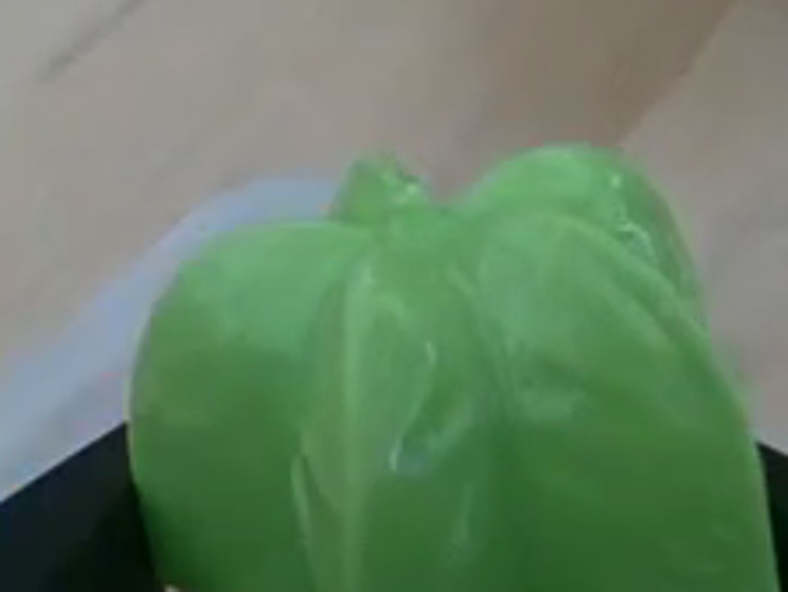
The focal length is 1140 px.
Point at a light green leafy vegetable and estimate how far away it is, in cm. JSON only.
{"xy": [446, 485], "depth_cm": 7.7}
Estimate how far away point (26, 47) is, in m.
0.220
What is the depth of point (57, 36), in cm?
22.2
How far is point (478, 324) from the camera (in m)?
0.080
